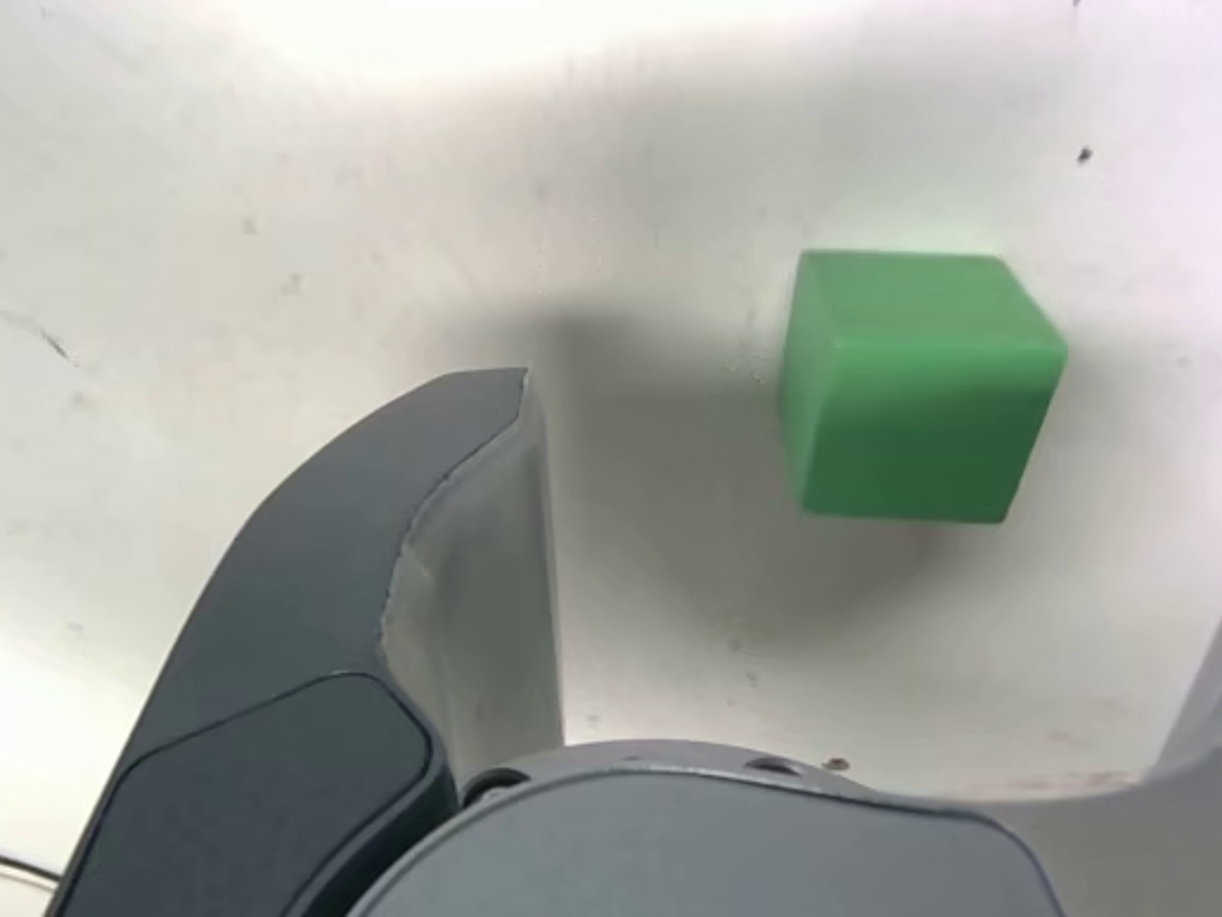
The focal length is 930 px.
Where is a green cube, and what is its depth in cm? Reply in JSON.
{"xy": [917, 382], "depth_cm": 16.1}
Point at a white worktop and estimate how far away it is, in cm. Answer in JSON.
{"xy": [207, 178], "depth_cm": 19.5}
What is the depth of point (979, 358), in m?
0.157
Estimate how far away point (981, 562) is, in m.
0.233
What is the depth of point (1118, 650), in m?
0.245
